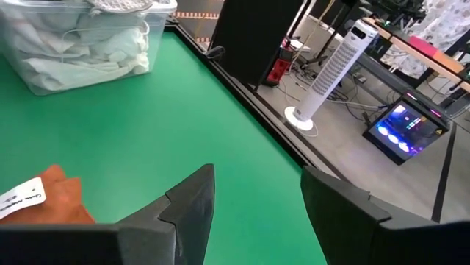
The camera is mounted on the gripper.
- Left/right offset of the white label at pixel (22, 194) with respect to the end effector?
a: 8.8 inches to the left
b: 8.8 inches to the right
- a
- If the hand keeps moving straight where it points, how far until the fingertips are level with the white label at pixel (22, 194)?
a: 3.9 inches
b: 10.9 inches
c: 6.5 inches
d: 18.2 inches
- a
- Looking through the gripper camera, what's the vertical distance between the gripper's aim line and the white label at pixel (22, 194)?
a: 3.2 inches down
b: 3.2 inches up
- a
